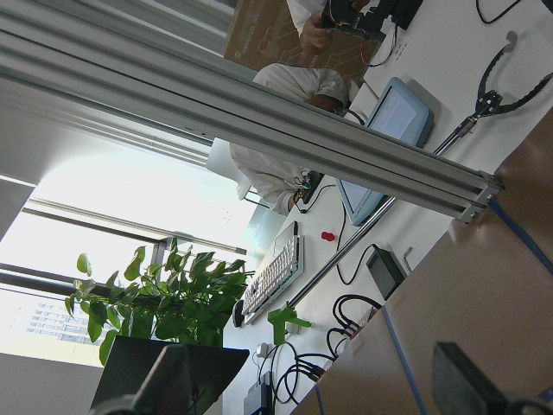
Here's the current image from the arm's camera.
pixel (x=434, y=307) observed depth: 54.9 cm
pixel (x=455, y=211) depth value: 51.0 cm
pixel (x=349, y=366)/pixel (x=537, y=109) closer to camera: pixel (x=537, y=109)
pixel (x=112, y=360) depth (from camera): 93.1 cm
pixel (x=492, y=104) vs pixel (x=136, y=373) farther: pixel (x=136, y=373)
measured distance pixel (x=136, y=373) to pixel (x=492, y=104): 94.7 cm
